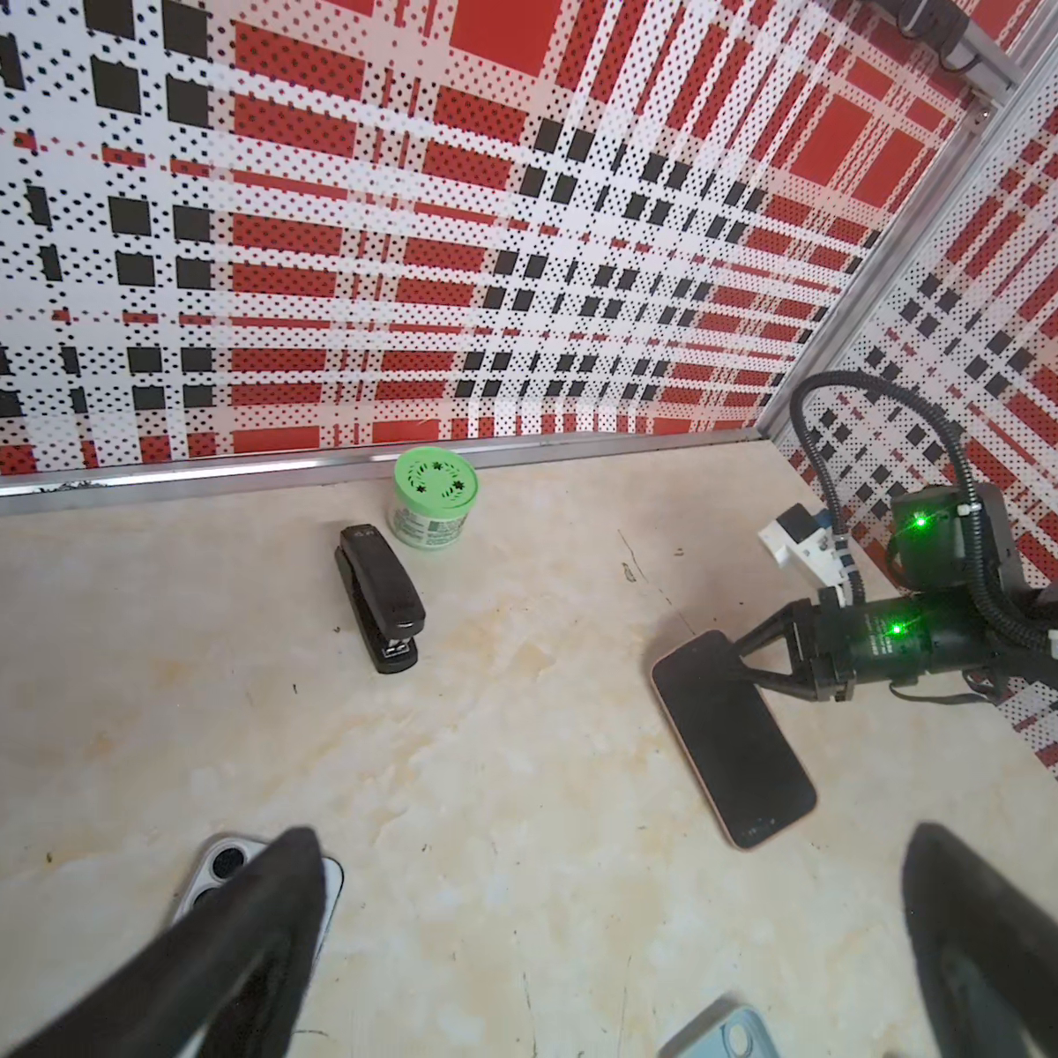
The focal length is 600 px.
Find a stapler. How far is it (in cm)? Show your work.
Position in the image: (377, 596)
Opposite edges: (358, 524), (408, 668)
Span in pixels = sqrt((408 - 358)^2 + (668 - 524)^2) = 152 px
Actual span ≈ 10.5 cm
Depth = focal length * actual span / span in pixels = 600 * 10.5 / 152 = 41.4 cm
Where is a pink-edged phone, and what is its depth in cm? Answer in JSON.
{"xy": [734, 741], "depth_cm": 48.4}
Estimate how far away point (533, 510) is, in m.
0.580
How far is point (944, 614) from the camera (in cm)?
41.9
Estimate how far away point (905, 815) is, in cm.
52.8
